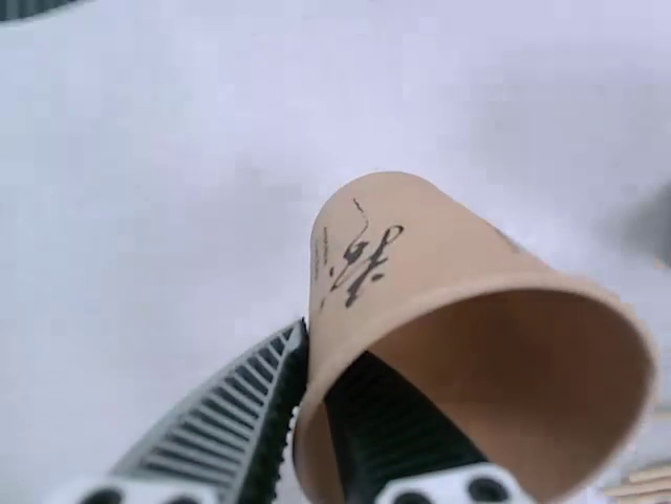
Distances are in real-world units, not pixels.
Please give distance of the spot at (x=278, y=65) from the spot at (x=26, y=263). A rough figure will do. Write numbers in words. twenty-six centimetres
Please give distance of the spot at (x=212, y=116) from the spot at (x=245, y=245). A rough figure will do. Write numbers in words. ten centimetres
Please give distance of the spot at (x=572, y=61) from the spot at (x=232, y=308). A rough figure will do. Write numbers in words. twenty-seven centimetres
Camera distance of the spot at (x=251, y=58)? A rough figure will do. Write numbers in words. thirty-four centimetres
